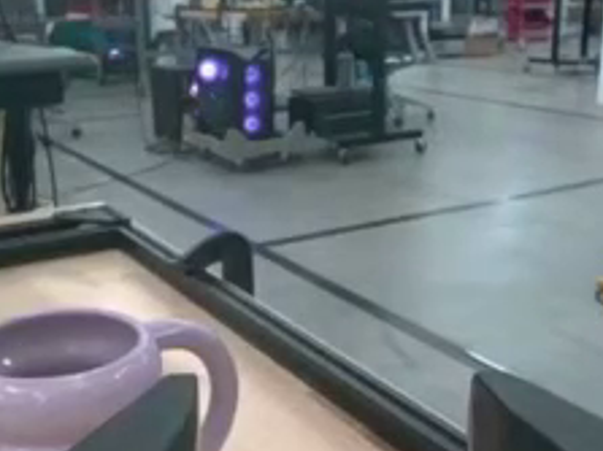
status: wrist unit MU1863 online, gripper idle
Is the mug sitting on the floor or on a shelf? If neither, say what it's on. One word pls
Table
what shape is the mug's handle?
It's a curved loop.
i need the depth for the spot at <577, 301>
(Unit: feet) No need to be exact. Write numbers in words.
ten feet
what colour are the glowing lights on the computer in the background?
purple
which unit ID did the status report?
The status reported unit MU1863.
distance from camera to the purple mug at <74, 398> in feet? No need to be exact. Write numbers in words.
one foot
